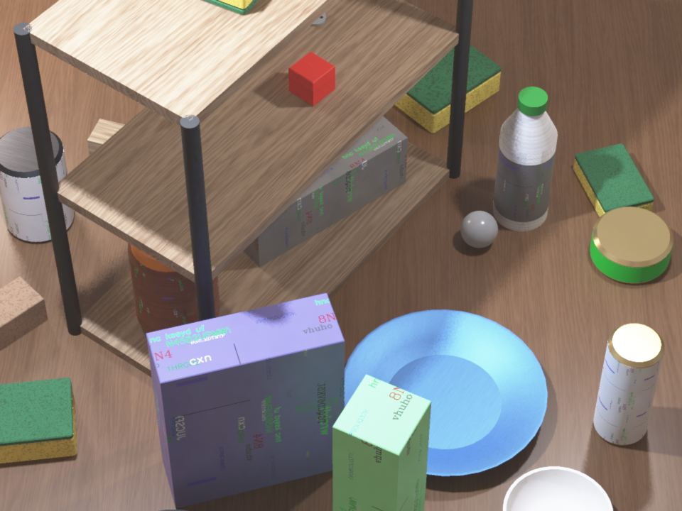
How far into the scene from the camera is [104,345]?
1.86m

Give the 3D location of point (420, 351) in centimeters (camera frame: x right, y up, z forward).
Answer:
(8.1, -9.8, 185.3)

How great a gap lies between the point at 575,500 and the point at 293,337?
333 millimetres

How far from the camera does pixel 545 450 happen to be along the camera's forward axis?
1782 millimetres

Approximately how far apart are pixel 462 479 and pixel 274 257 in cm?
33.0

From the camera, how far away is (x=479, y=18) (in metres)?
2.19

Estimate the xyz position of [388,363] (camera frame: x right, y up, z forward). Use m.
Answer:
(0.049, -0.110, 1.841)

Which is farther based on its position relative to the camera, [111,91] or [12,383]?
[111,91]

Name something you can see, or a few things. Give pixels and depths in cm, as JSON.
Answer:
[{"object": "cube", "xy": [312, 78], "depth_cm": 176.7}, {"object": "ball", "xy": [479, 229], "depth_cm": 192.4}]

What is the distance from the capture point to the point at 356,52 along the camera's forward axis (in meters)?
1.84

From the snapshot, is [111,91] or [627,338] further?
[111,91]

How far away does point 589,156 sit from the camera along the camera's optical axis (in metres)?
2.01

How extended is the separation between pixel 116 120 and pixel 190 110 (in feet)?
1.95

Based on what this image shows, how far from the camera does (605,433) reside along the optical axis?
177.8 cm

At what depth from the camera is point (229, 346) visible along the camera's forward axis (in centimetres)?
161.1

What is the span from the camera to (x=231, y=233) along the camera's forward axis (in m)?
1.68

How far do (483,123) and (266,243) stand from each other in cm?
32.9
